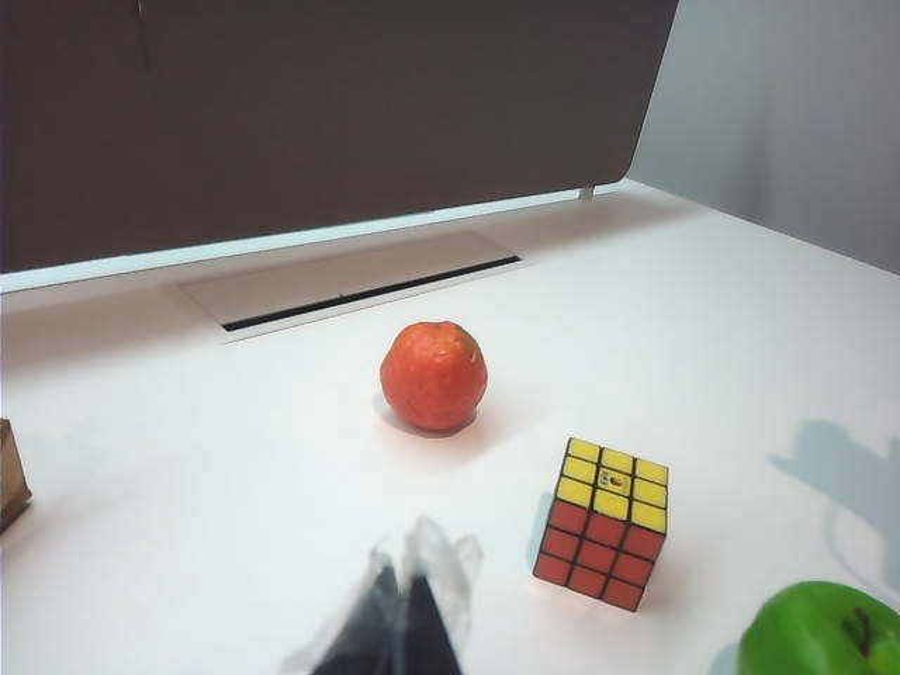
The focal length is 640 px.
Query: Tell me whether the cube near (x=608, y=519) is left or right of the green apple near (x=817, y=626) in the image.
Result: left
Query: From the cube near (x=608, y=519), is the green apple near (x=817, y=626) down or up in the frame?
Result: down
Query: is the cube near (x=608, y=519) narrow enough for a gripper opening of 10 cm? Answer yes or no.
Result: yes
